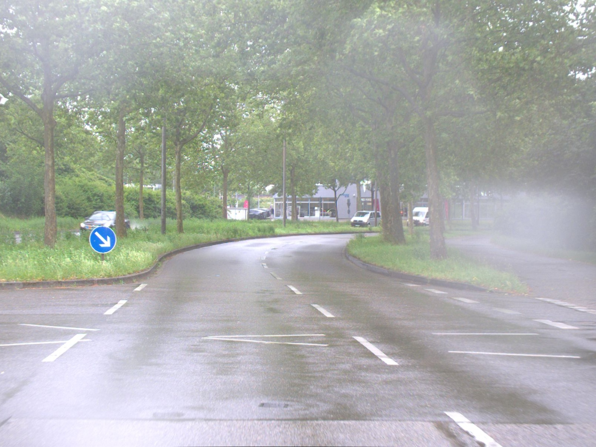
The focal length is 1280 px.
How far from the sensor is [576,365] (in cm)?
1316

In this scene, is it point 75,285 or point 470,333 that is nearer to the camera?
point 470,333

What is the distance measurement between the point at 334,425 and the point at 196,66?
3331 centimetres

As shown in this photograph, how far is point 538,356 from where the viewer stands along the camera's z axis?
13993 millimetres

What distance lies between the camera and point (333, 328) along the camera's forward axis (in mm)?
16244

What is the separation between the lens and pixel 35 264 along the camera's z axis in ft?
86.0

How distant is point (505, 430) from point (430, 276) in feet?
73.5

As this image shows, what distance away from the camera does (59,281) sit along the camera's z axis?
82.5 ft

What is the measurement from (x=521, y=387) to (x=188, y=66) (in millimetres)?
31202

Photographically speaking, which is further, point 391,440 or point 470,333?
point 470,333

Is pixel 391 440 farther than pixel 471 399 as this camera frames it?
No

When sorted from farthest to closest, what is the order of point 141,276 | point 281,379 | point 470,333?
point 141,276 > point 470,333 > point 281,379

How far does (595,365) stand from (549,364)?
1.59 ft

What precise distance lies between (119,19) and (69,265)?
8729 mm

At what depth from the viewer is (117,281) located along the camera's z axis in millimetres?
26123

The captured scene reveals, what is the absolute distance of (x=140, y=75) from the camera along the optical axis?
39.3m

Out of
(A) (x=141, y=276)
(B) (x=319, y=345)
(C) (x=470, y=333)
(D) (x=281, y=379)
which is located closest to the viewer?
(D) (x=281, y=379)

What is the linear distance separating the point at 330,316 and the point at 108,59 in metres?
17.1

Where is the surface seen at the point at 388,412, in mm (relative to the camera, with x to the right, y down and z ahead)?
(685, 1421, 9692)

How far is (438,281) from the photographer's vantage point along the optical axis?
3069 cm

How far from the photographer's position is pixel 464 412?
9.89 meters

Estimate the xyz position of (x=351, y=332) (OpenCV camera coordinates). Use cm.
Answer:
(66, 136, 1594)

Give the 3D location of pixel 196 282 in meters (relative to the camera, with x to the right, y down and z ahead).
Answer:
(-2.22, 1.28, 27.88)
